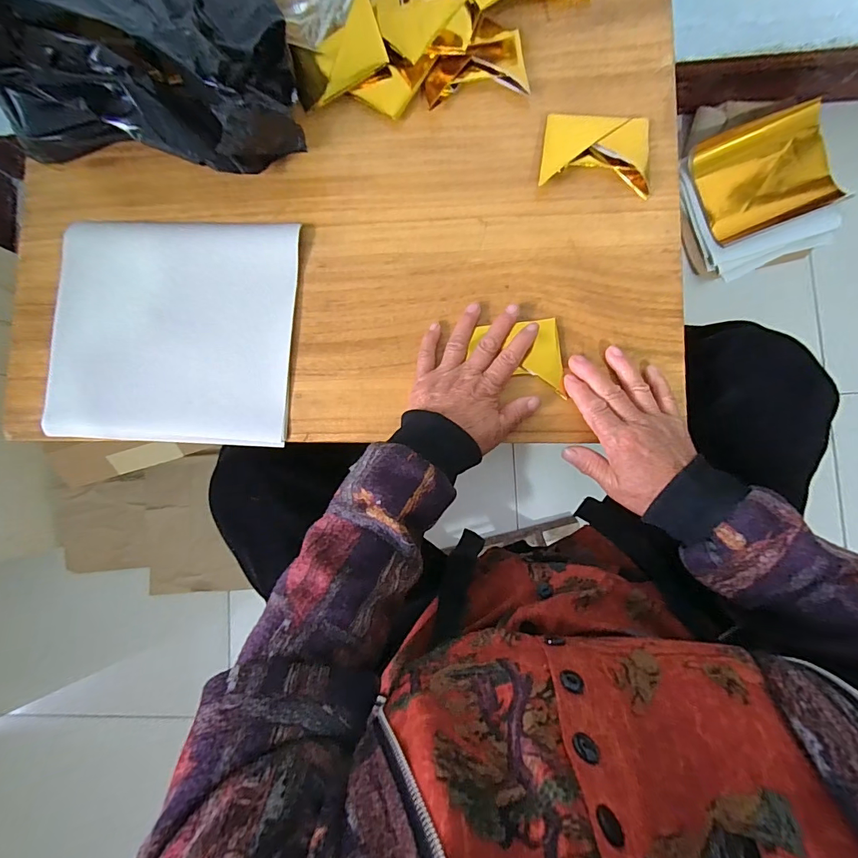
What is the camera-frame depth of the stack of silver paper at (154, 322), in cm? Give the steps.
Opposite edges: (51, 330), (293, 330)
True span across the line of sight ~ 24.4 cm
Span in the image = 293 - 51 = 242 px
Focal length ~ 420 px
Distance from the camera = focal length * true span / span in the image = 420 * 24.4 / 242 = 42.3 cm
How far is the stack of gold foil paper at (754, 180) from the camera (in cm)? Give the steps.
Opposite edges: (684, 245), (849, 193)
True span across the line of sight ~ 34.1 cm
Span in the image = sqrt((849 - 684)**2 + (245 - 193)**2) = 173 px
Distance from the camera = focal length * true span / span in the image = 420 * 34.1 / 173 = 82.8 cm
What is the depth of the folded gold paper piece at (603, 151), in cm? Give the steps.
Opposite edges: (540, 157), (648, 157)
True span across the line of sight ~ 10.2 cm
Span in the image = 648 - 540 = 108 px
Distance from the camera = focal length * true span / span in the image = 420 * 10.2 / 108 = 39.7 cm
